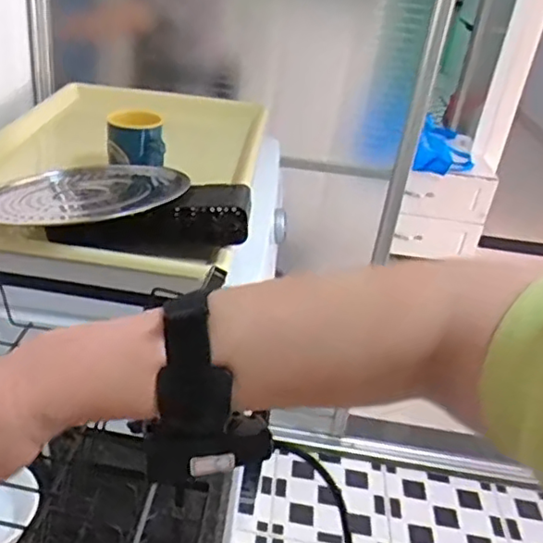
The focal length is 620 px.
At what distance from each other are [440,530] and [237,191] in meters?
1.273

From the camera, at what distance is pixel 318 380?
30.4cm

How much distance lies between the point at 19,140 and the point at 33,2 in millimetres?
350

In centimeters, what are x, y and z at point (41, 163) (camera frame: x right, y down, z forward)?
(-50.7, -23.9, 131.6)

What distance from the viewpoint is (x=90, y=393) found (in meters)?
0.292

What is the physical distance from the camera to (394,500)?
1.757m

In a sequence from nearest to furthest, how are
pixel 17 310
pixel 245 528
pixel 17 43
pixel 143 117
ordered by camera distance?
pixel 17 310 → pixel 143 117 → pixel 17 43 → pixel 245 528

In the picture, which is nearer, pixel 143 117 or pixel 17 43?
pixel 143 117

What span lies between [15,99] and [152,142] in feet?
1.799

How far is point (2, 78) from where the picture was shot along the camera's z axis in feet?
4.096

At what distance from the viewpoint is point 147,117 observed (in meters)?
0.957

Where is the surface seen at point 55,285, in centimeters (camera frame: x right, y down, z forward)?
(-20.2, 1.3, 55.7)

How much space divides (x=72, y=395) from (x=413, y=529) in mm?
1606

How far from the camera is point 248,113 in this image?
1262mm

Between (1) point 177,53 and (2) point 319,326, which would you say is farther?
(1) point 177,53

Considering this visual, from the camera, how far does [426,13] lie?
1469 millimetres

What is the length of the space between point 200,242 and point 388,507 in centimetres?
121.4

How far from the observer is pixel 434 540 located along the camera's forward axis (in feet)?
5.481

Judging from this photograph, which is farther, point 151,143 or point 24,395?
point 151,143

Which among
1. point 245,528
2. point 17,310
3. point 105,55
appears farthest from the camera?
point 105,55

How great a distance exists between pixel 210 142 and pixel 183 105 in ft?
0.319

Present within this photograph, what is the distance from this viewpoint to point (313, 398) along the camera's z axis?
0.308 m

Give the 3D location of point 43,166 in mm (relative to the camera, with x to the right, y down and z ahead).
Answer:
(-502, -232, 1313)
